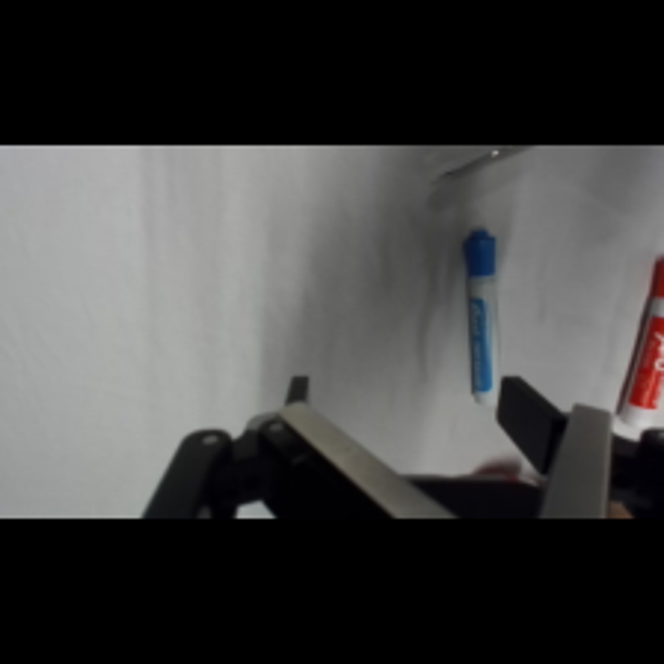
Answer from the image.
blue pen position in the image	(478, 312)
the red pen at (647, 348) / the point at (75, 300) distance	41.9 cm
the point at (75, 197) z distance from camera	25.2 cm
